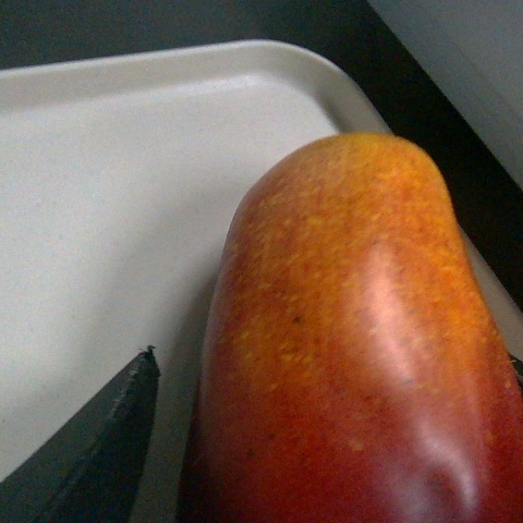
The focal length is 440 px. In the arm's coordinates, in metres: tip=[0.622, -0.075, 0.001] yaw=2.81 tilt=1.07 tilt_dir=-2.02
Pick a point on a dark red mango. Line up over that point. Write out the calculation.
Dark red mango: at (364, 360)
Where the gripper would land: (312, 369)
Error right in the picture ~ -0.003 m
Error up in the picture ~ -0.010 m, after correcting for the viewing angle (in raw pixels, the point is above the landing spot)
Picture right, in the arm's axes = (cos(yaw), sin(yaw)) = (cos(2.81), sin(2.81)) = (-0.946, 0.326)
Picture up, in the arm's axes = (-sin(yaw), cos(yaw)) = (-0.326, -0.946)
Move = error right * picture right + error up * picture up = -0.003 * (-0.946, 0.326) + (-0.010) * (-0.326, -0.946) = (0.006, 0.008) m
New position = tip + move = (0.622, -0.075) + (0.006, 0.008) = (0.628, -0.067) m
Length of the move = sqrt(0.006**2 + 0.008**2) = 0.010 m
Lined up before the move (within 0.02 m)? 0.010 < 0.02, so yes
